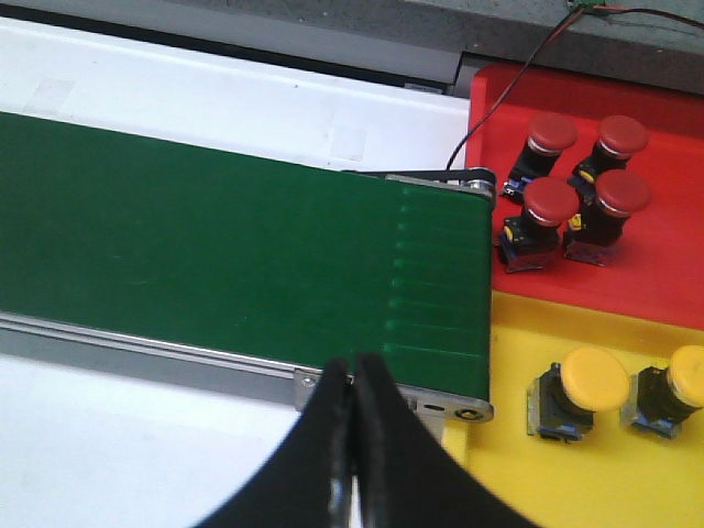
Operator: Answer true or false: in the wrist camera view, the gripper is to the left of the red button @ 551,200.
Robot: true
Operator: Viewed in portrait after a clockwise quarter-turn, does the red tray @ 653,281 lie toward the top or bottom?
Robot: bottom
